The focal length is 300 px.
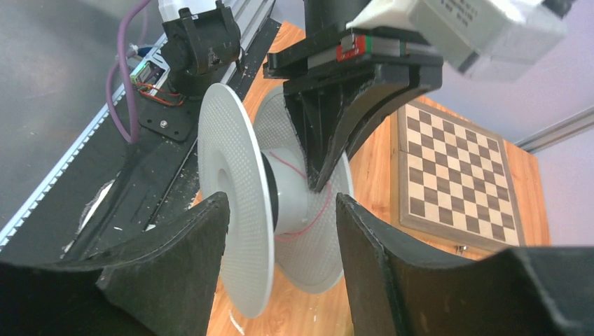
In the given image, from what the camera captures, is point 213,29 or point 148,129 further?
point 148,129

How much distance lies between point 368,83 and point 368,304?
0.106 meters

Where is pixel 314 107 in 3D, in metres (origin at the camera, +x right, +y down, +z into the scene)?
(0.014, -0.041, 0.211)

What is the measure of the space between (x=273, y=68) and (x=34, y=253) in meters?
0.333

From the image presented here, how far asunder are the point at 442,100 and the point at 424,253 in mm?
760

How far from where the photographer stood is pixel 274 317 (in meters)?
0.386

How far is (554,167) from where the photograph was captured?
699 mm

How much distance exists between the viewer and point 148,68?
18.32 inches

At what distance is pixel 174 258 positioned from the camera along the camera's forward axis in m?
0.080

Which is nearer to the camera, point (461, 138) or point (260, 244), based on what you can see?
point (260, 244)

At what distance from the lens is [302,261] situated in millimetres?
270

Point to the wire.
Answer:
(302, 232)

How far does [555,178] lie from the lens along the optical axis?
687mm

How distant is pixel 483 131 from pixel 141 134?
2.265ft

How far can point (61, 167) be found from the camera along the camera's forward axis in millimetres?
366

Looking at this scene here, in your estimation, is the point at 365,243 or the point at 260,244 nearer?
the point at 365,243

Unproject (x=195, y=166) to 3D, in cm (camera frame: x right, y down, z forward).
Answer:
(-14.8, 0.0, 44.8)

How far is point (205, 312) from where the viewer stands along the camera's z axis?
105 millimetres
